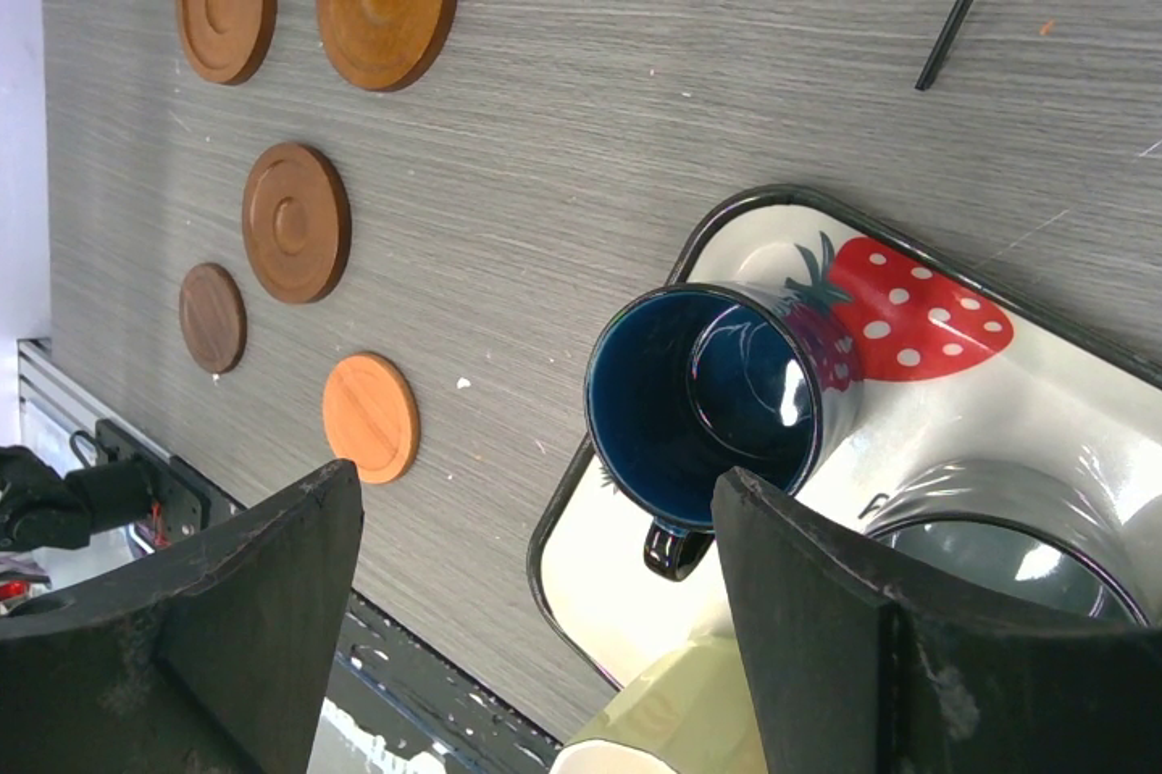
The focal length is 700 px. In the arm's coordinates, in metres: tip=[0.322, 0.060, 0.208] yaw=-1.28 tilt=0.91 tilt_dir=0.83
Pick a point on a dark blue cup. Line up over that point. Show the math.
Dark blue cup: at (722, 370)
Spot straight below the gripper: (781, 387)
Gap right in the image ≈ -0.026 m
Gap up in the image ≈ 0.008 m
Image right, in the arm's axes = (cos(yaw), sin(yaw)) = (cos(-1.28), sin(-1.28)) = (0.287, -0.958)
Image up, in the arm's axes = (-sin(yaw), cos(yaw)) = (0.958, 0.287)
Move = gap right · image right + gap up · image up = -0.026 · (0.287, -0.958) + 0.008 · (0.958, 0.287) = (0.000, 0.027) m
Goal = tip + move = (0.322, 0.060) + (0.000, 0.027) = (0.322, 0.087) m
Distance to move = √(0.000² + 0.027²) = 0.027 m
Lined up to begin with (within 0.02 m)? 0.027 ≥ 0.02, so no
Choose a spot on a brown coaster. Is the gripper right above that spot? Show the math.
Brown coaster: at (384, 36)
Spot straight below the gripper: (781, 387)
Gap right in the image ≈ -0.233 m
Gap up in the image ≈ 0.194 m
Image right, in the arm's axes = (cos(yaw), sin(yaw)) = (cos(-1.28), sin(-1.28)) = (0.287, -0.958)
Image up, in the arm's axes = (-sin(yaw), cos(yaw)) = (0.958, 0.287)
Move = gap right · image right + gap up · image up = -0.233 · (0.287, -0.958) + 0.194 · (0.958, 0.287) = (0.119, 0.279) m
Goal = tip + move = (0.322, 0.060) + (0.119, 0.279) = (0.441, 0.339) m
Distance to move = √(0.119² + 0.279²) = 0.303 m
Lined up (within 0.02 m)? 0.303 ≥ 0.02, so no
